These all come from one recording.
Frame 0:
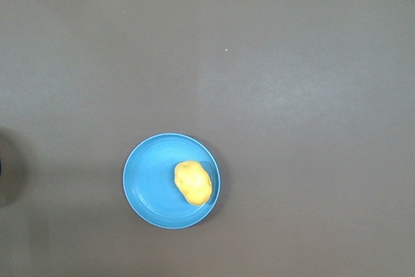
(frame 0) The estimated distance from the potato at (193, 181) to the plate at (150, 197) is 0.117 metres.
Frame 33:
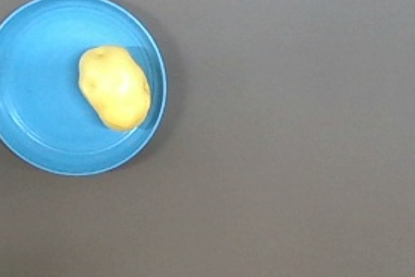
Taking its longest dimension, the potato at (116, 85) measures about 0.094 metres.
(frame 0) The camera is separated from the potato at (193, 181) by 0.591 metres.
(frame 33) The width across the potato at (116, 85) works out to 0.065 metres.
